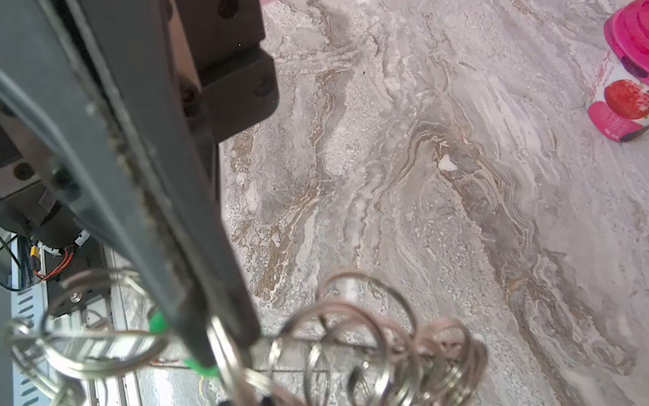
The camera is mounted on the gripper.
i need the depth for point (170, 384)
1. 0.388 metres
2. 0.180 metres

1

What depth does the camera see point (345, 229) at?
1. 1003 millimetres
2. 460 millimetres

2

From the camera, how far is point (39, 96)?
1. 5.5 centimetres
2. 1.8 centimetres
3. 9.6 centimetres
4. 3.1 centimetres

1

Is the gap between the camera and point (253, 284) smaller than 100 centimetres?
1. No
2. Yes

2

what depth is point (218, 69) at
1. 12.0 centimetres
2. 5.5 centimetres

1

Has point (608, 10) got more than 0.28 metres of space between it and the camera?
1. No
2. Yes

2

